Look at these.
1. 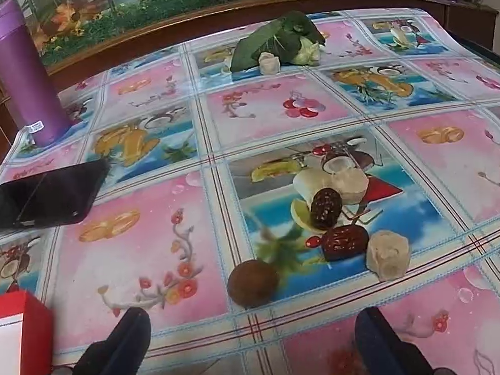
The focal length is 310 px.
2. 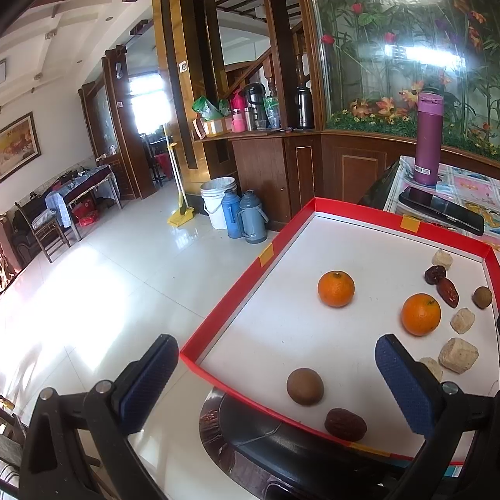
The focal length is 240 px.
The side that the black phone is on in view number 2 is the right.
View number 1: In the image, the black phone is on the left.
